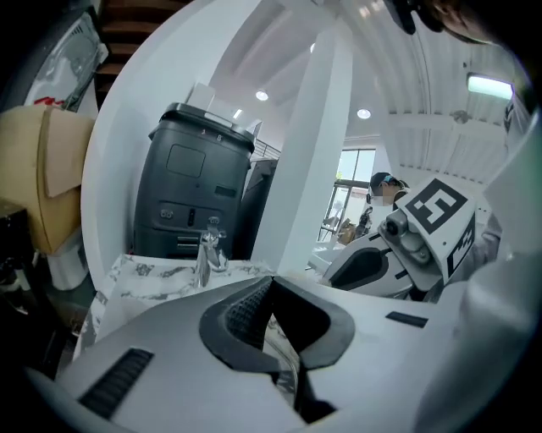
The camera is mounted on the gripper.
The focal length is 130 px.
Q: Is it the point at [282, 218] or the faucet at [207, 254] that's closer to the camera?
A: The faucet at [207, 254]
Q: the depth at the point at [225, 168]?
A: ~62.6 centimetres
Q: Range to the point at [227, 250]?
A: ~76.4 centimetres
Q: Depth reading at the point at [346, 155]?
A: ~521.7 centimetres
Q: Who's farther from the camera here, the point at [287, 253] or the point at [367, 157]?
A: The point at [367, 157]
